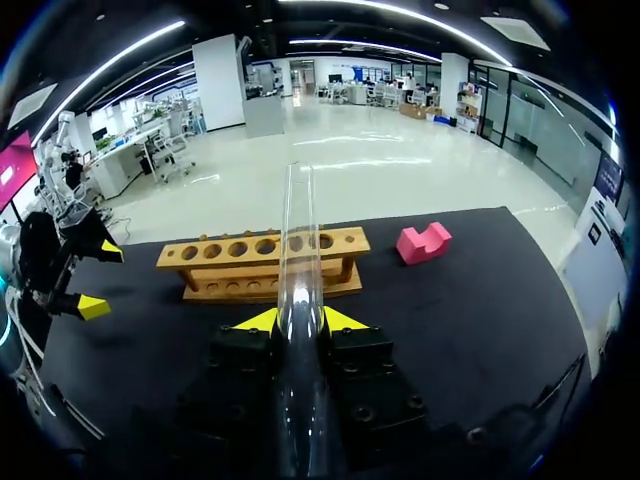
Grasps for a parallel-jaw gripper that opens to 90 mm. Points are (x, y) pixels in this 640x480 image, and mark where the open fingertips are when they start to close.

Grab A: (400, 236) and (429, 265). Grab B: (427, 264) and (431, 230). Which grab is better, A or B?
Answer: A

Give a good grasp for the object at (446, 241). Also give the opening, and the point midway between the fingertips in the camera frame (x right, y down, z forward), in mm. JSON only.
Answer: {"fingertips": [[393, 237], [431, 265]], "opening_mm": 78, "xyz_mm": [161, 27, 297]}

